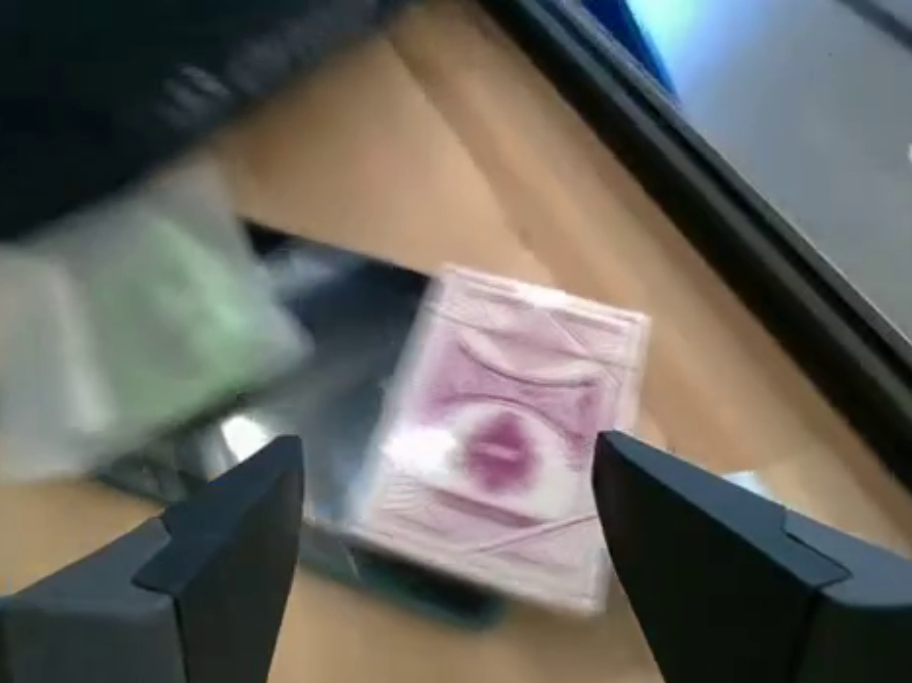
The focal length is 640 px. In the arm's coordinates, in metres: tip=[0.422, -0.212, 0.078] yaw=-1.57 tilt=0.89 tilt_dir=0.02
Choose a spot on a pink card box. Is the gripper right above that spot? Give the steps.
Pink card box: at (501, 441)
Where the gripper would land: (443, 541)
Offset right in the picture ≈ 0.016 m
Offset up in the picture ≈ 0.026 m
Picture right, in the arm's axes = (cos(yaw), sin(yaw)) = (cos(-1.57), sin(-1.57)) = (0.001, -1.000)
Picture up, in the arm's axes = (-sin(yaw), cos(yaw)) = (1.000, 0.001)
Move = offset right * picture right + offset up * picture up = 0.016 * (0.001, -1.000) + 0.026 * (1.000, 0.001) = (0.026, -0.016) m
New position = tip + move = (0.422, -0.212) + (0.026, -0.016) = (0.448, -0.228) m
Length of the move = sqrt(0.026^2 + (-0.016)^2) = 0.031 m
Lined up (within 0.02 m)? 0.031 >= 0.02, so no
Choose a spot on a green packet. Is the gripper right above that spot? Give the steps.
Green packet: at (141, 333)
Where the gripper would land: (443, 541)
Offset right in the picture ≈ -0.100 m
Offset up in the picture ≈ 0.077 m
Picture right, in the arm's axes = (cos(yaw), sin(yaw)) = (cos(-1.57), sin(-1.57)) = (0.001, -1.000)
Picture up, in the arm's axes = (-sin(yaw), cos(yaw)) = (1.000, 0.001)
Move = offset right * picture right + offset up * picture up = -0.100 * (0.001, -1.000) + 0.077 * (1.000, 0.001) = (0.077, 0.100) m
New position = tip + move = (0.422, -0.212) + (0.077, 0.100) = (0.499, -0.112) m
Length of the move = sqrt(0.077^2 + 0.100^2) = 0.126 m
Lined up (within 0.02 m)? 0.126 >= 0.02, so no
